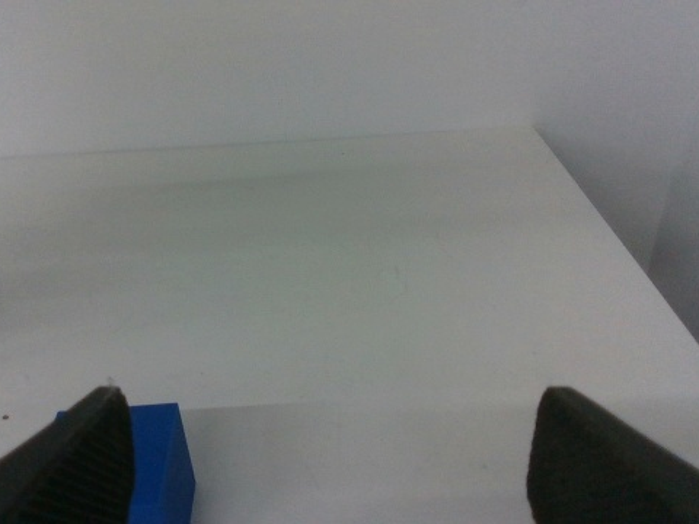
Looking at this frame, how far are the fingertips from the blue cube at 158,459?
15.3 centimeters

